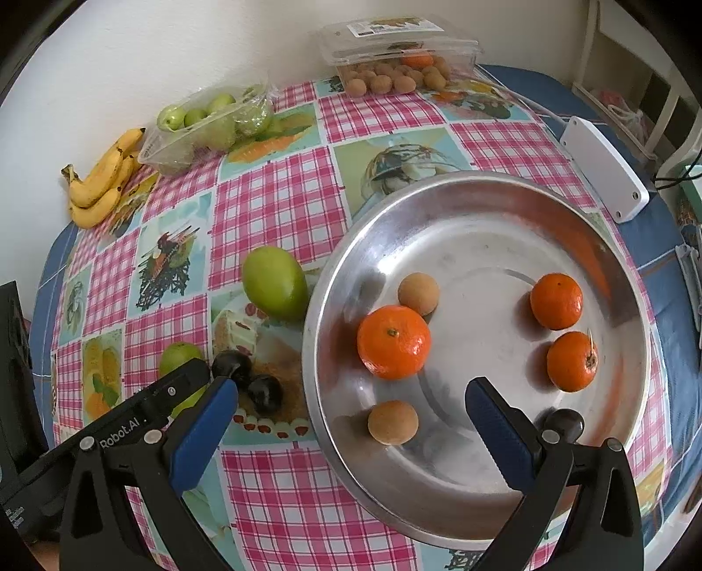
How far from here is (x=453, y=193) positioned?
16.2cm

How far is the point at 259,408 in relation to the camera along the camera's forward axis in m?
0.145

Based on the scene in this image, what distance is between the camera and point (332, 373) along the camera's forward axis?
142mm

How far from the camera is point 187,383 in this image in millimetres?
132

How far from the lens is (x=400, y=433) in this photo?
127 millimetres

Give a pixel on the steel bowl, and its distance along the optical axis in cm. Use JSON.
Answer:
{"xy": [461, 198], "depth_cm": 16.4}

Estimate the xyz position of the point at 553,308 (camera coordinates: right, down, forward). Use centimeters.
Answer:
(12.0, 0.4, 12.5)

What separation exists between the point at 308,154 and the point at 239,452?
25.9 centimetres

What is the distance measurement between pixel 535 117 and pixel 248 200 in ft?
1.116

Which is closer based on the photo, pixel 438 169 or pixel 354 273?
pixel 354 273

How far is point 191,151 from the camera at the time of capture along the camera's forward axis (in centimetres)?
24.1

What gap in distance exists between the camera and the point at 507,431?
0.227ft

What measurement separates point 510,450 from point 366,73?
382mm

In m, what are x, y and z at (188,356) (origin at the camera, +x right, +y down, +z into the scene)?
(-0.106, 0.036, 0.152)

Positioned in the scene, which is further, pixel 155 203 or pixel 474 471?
pixel 155 203

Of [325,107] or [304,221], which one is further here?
[325,107]

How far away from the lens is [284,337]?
0.176 m

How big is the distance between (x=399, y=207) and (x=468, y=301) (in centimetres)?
7.5
